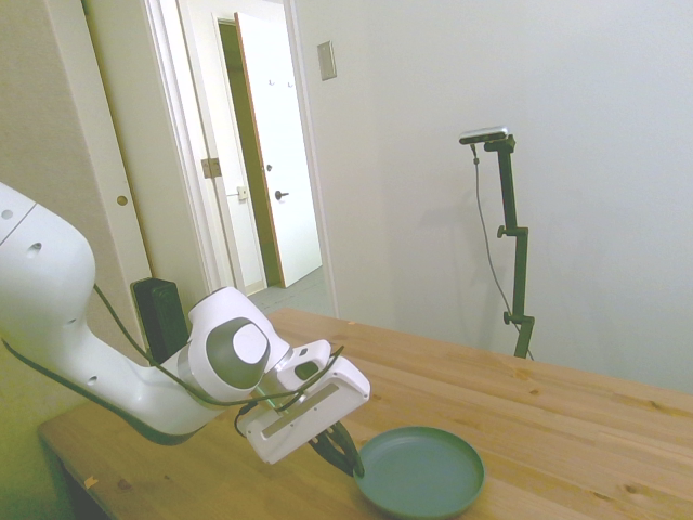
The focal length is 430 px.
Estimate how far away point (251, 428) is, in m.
0.626
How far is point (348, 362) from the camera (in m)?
0.618
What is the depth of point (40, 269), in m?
0.368
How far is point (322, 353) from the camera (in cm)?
59.0
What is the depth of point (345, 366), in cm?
60.1
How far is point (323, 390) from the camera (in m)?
0.605
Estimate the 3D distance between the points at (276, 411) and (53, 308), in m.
0.332
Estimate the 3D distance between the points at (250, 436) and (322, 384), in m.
0.140
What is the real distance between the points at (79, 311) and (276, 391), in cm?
26.7
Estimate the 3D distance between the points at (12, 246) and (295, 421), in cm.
41.3
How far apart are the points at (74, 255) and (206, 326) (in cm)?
17.7
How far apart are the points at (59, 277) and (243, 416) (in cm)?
35.5
